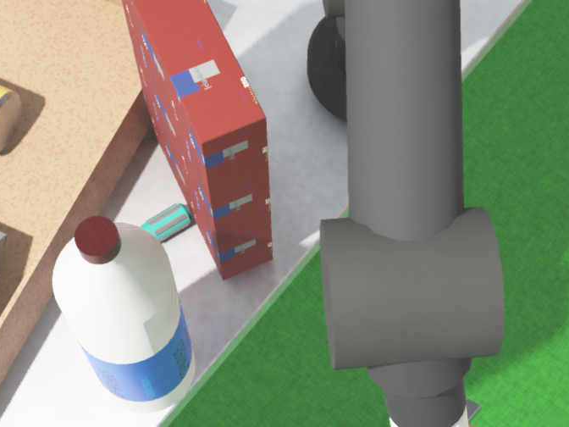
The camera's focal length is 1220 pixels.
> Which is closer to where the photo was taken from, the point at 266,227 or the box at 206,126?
Of the point at 266,227 and the box at 206,126, the one in front from the camera's view is the box at 206,126.
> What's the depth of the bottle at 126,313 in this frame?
The bottle at 126,313 has a depth from the camera of 34.6 inches.
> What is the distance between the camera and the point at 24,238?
The camera is separated from the point at 24,238 by 45.9 inches.
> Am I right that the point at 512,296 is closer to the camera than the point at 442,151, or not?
No
